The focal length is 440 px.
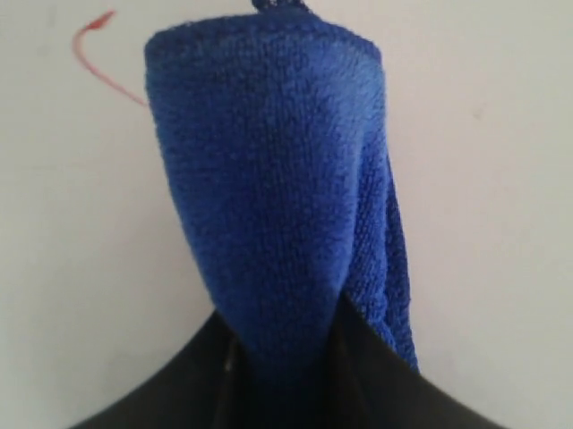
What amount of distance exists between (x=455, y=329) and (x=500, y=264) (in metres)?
0.025

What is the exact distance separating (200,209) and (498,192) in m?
0.107

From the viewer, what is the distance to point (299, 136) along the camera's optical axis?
7.6 cm

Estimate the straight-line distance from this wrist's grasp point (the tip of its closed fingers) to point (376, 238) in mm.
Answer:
32

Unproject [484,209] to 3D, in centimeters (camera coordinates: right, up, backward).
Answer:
(6.4, -0.4, -14.4)

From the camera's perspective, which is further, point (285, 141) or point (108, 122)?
point (108, 122)

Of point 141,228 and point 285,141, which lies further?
point 141,228

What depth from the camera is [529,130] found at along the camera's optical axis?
0.147 meters

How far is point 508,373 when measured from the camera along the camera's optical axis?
0.136 metres

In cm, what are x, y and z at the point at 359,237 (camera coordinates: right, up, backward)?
(2.0, -1.1, -11.9)

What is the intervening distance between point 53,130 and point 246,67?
0.355 ft

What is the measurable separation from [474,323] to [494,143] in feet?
0.193

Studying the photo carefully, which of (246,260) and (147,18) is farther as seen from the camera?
(147,18)

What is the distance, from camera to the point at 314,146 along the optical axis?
7.8 cm

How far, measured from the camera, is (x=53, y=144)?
15.2 centimetres

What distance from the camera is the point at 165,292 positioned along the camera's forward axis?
14.0cm

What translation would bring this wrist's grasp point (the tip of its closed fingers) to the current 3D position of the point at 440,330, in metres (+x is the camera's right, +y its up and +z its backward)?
(0.046, -0.008, -0.018)

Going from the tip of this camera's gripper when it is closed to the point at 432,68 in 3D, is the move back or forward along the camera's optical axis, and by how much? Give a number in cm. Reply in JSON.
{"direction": "forward", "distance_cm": 3.1}

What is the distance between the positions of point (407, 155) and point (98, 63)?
4.38 inches

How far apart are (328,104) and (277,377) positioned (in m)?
0.050

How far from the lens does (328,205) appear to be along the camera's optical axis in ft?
0.266

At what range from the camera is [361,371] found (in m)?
0.068

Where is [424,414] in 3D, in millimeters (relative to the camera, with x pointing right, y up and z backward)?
(18, -28, -57)

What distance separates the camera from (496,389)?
13.6 centimetres

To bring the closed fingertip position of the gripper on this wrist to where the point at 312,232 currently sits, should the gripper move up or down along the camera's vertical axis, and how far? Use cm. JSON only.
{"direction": "up", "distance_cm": 2.7}
